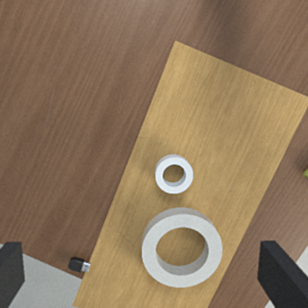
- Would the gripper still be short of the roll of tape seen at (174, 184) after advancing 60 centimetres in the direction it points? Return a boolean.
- false
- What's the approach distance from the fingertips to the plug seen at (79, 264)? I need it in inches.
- 10.6 inches more.
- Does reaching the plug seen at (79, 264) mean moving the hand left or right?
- The plug seen at (79, 264)? left.
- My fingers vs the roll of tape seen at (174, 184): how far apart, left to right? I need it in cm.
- About 4.4 centimetres right.
